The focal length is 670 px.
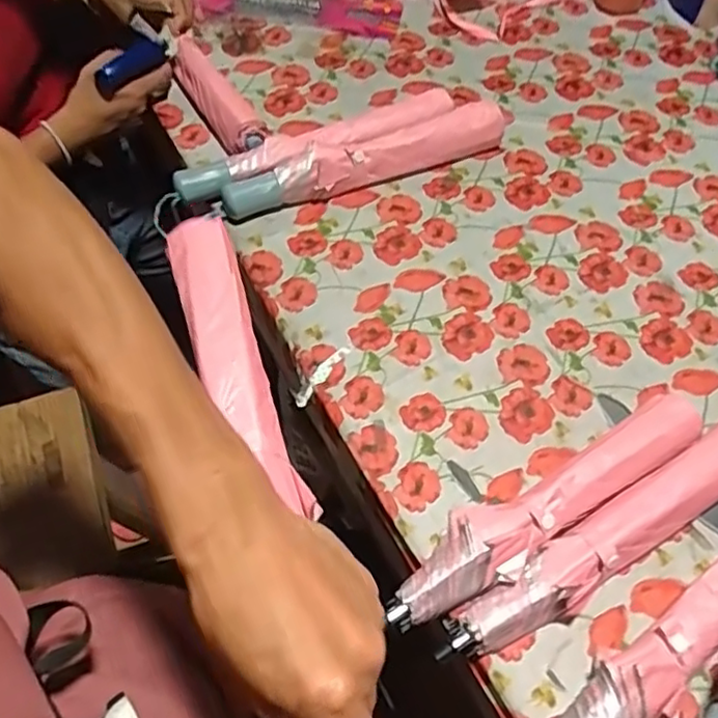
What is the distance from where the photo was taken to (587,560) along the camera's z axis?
52.1 cm

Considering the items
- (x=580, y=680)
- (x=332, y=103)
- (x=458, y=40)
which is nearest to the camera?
(x=580, y=680)

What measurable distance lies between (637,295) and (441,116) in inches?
12.38

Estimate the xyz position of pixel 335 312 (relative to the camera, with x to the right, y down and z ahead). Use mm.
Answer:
(-24, -47, 687)

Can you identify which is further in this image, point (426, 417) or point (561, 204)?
point (561, 204)

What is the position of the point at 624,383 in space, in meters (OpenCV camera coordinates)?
(0.261, 0.024, 0.659)

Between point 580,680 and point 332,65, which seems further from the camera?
point 332,65

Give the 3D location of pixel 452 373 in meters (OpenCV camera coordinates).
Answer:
(0.091, 0.014, 0.653)

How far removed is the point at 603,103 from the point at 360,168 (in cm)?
38.8

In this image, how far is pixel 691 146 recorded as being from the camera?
873 mm

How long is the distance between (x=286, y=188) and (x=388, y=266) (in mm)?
149

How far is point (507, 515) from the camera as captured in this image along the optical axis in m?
0.541

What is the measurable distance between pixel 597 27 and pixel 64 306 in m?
1.005

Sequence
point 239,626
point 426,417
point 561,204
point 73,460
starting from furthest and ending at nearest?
point 561,204 → point 73,460 → point 426,417 → point 239,626

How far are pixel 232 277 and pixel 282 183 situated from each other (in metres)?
0.340

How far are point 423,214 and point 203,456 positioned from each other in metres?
0.539

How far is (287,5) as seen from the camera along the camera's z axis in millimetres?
1066

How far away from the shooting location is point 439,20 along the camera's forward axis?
1.038m

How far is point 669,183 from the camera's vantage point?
0.827m

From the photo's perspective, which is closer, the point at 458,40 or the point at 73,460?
the point at 73,460

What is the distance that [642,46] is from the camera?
1004 mm

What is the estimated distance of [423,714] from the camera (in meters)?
1.064

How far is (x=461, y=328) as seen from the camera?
682 mm
